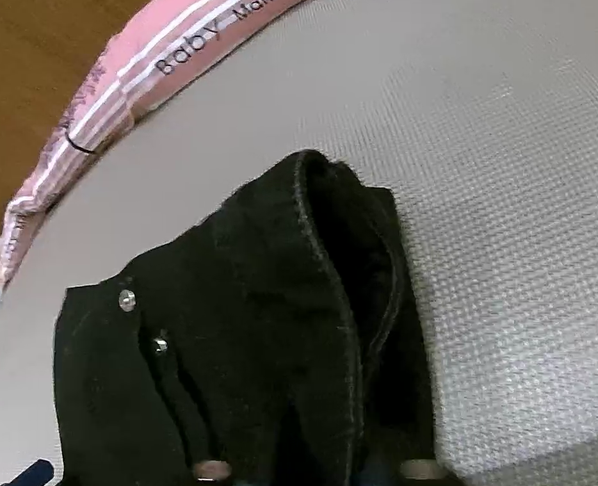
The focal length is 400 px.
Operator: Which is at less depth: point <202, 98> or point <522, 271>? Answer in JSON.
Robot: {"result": "point <522, 271>"}
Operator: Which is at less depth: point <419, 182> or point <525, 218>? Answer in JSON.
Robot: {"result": "point <525, 218>"}
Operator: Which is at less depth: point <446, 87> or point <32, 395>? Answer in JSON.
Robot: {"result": "point <446, 87>"}
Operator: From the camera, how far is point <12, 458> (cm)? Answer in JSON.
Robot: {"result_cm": 33.2}
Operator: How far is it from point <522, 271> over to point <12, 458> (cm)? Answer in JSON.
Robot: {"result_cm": 54.3}
